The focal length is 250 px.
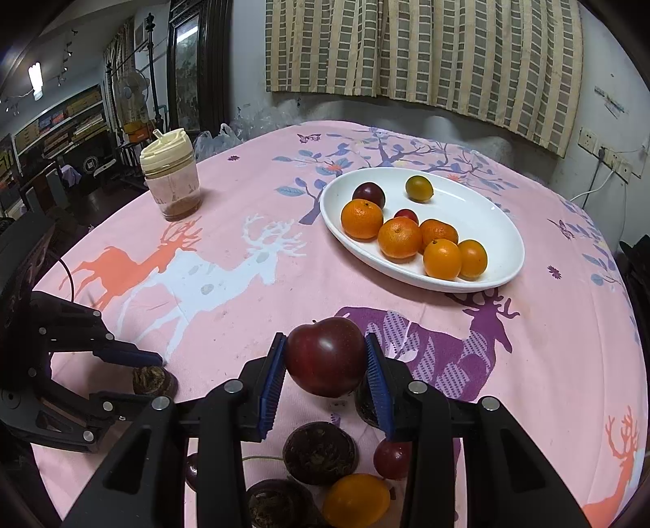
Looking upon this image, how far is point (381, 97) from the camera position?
2.874 ft

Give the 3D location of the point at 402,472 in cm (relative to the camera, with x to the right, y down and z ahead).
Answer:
(4.3, 11.1, 10.5)

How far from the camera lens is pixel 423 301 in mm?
213

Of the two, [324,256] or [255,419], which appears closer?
[255,419]

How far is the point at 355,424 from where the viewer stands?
0.14m

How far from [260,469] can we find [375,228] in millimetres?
236

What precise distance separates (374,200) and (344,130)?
0.42 m

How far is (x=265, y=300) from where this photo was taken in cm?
21.9

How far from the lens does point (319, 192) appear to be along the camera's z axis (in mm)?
359

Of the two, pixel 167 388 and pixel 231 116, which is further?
pixel 231 116

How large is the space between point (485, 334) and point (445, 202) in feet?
0.73

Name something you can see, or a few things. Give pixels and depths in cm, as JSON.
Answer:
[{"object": "lidded jar", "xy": [173, 179], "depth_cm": 27.4}, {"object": "white oval plate", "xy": [500, 228], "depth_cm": 27.4}, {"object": "dark red plum", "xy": [325, 355], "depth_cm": 10.0}]

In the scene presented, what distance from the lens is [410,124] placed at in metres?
0.91

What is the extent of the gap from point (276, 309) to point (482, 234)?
275 mm

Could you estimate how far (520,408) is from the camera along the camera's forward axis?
0.13 meters

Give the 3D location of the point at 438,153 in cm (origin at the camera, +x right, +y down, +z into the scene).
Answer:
(26.0, -28.7, 49.1)

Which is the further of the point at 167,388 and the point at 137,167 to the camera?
the point at 137,167

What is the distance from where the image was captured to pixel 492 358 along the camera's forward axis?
169mm
